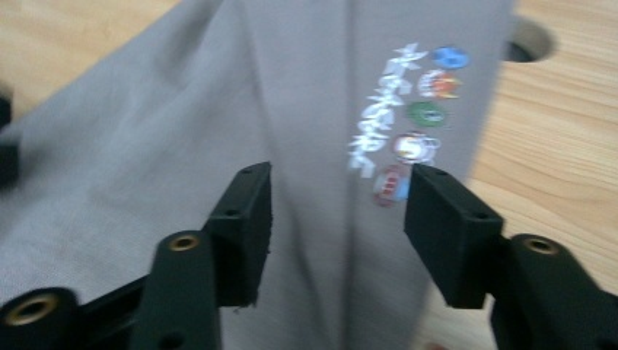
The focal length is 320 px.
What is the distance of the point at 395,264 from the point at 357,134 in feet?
0.208

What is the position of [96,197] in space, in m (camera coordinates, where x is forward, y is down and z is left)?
(0.140, 0.010, 0.094)

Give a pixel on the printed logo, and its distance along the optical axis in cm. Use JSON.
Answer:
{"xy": [427, 115], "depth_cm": 16.0}

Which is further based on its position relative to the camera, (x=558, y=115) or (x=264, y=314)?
(x=558, y=115)

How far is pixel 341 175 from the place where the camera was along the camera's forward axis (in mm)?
143

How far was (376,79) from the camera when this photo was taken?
0.172 meters

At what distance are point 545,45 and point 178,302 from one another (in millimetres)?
241

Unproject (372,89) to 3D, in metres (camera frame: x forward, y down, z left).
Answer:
(0.168, -0.045, -0.034)

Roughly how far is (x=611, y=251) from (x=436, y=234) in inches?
3.70

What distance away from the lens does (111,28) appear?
208mm

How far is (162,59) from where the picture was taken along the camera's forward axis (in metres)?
0.186

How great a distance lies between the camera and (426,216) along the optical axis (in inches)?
3.40

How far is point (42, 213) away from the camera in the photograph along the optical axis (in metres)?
0.136

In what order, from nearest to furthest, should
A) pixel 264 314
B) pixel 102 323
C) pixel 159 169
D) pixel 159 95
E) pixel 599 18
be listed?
pixel 102 323
pixel 264 314
pixel 159 169
pixel 159 95
pixel 599 18

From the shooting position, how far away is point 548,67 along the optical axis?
17.7cm

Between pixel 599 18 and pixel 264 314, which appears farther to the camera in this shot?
pixel 599 18

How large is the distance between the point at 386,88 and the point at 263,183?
0.109 meters

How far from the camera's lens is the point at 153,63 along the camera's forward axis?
18.4 cm
